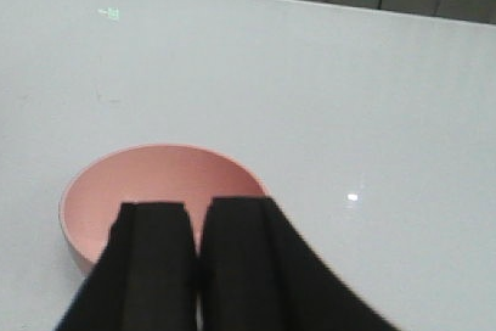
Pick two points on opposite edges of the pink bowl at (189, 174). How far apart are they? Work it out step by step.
True size ≈ 13.6 cm
Opposite edges: (61, 222), (251, 174)
Size in the image = √((251 − 61)² + (222 − 174)²) = 196 px
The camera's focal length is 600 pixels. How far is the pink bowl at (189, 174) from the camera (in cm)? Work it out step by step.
Depth = focal length × true size / size in the image = 600 × 13.6 / 196 = 41.6 cm
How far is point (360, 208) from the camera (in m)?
0.479
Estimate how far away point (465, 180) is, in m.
0.519
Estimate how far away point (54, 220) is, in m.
0.451
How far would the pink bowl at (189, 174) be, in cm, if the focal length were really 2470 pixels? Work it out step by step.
Depth = focal length × true size / size in the image = 2470 × 13.6 / 196 = 171.4 cm
